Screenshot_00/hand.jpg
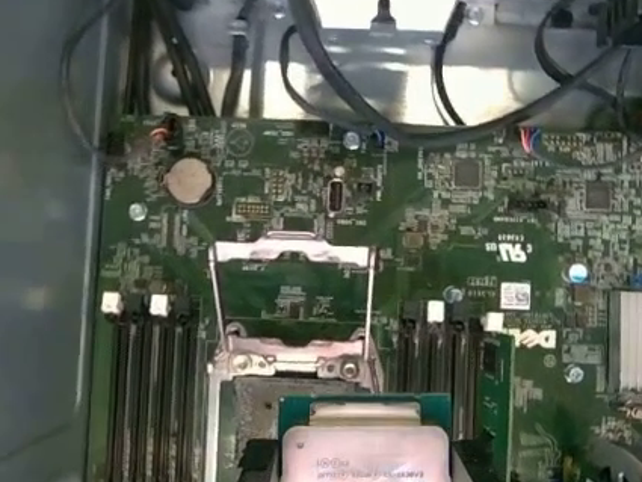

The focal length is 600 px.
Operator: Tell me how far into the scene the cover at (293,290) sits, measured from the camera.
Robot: 26.5 cm.
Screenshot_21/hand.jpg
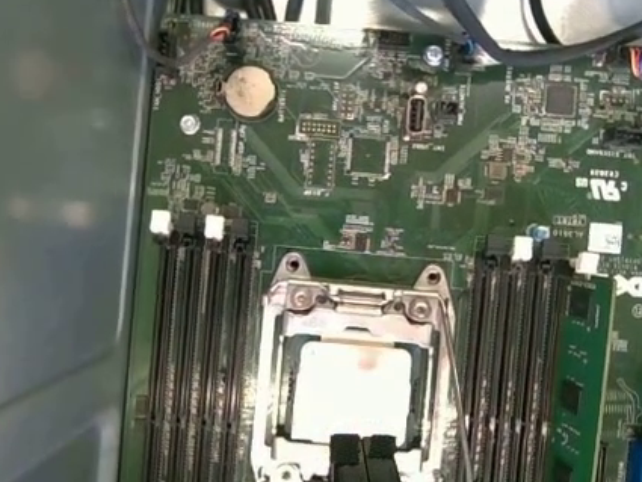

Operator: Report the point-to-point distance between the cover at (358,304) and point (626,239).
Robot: 10.9 cm.
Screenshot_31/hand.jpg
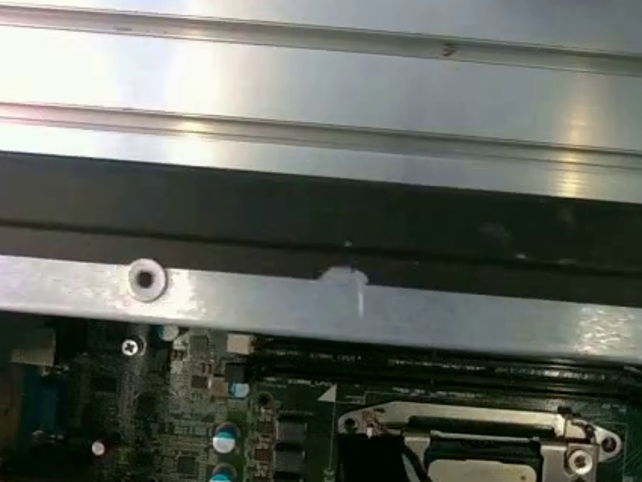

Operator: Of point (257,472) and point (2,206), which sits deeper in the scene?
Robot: Point (257,472).
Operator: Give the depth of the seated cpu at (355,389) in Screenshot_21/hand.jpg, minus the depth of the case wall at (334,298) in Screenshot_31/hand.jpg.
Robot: 16.2 cm.
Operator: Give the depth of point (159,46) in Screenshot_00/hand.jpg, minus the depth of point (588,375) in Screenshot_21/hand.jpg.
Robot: 7.9 cm.
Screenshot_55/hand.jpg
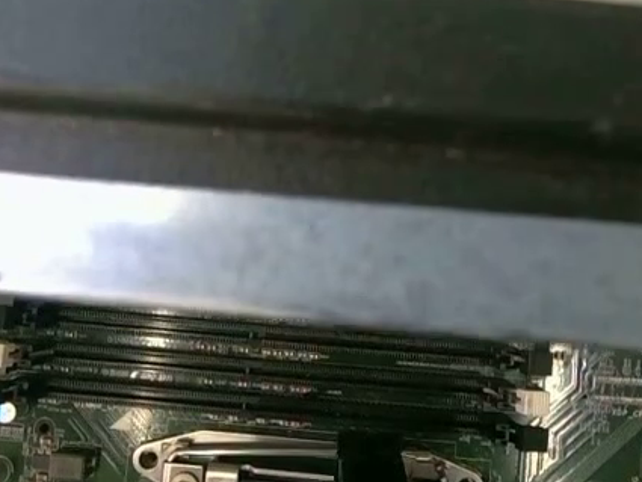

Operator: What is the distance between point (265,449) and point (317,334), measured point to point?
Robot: 3.6 cm.
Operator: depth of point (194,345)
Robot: 17.8 cm.
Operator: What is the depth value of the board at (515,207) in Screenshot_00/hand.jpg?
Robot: 26.2 cm.
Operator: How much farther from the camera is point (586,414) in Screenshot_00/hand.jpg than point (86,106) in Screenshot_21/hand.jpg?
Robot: 6.7 cm.
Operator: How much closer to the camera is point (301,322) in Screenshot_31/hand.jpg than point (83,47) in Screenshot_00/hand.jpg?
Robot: 17.8 cm.
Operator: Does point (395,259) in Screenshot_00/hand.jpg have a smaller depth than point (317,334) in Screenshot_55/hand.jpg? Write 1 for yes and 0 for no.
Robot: 0
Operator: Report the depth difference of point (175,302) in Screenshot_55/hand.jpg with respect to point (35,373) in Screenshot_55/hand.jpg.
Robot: -14.2 cm.
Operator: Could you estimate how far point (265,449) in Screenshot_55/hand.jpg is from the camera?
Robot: 17.5 cm.
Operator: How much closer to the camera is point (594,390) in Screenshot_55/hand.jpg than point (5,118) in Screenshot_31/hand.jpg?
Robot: 6.4 cm.
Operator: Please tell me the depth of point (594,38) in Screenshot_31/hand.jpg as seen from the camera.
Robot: 24.3 cm.
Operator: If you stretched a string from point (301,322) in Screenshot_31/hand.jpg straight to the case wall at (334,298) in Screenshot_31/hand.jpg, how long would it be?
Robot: 0.5 cm.
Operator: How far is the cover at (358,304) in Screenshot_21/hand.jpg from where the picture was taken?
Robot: 23.3 cm.
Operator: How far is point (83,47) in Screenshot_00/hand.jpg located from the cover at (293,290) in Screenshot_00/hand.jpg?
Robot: 13.5 cm.
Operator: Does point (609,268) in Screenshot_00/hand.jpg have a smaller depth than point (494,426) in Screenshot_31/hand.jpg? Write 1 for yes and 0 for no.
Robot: 0
